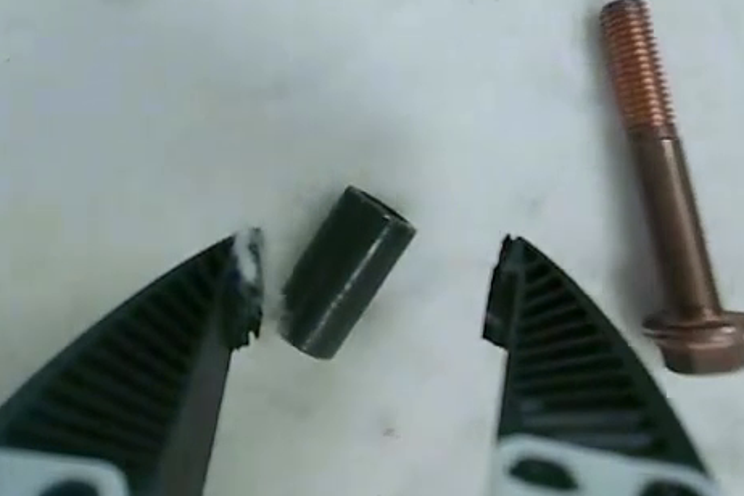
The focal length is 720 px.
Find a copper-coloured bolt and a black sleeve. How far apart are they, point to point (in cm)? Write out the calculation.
Copper-coloured bolt: pixel (672, 190), depth ≈ 15.5 cm
Black sleeve: pixel (345, 272), depth ≈ 15.9 cm
Gap in the image plane ≈ 7.2 cm
Depth gap = 15.9 − 15.5 = 0.4 cm
Total distance = √(gap in the image plane² + depth gap²) = √(7.2² + 0.4²) = 7.2 cm
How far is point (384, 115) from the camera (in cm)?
17.1
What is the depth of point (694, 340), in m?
0.148
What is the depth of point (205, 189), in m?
0.179
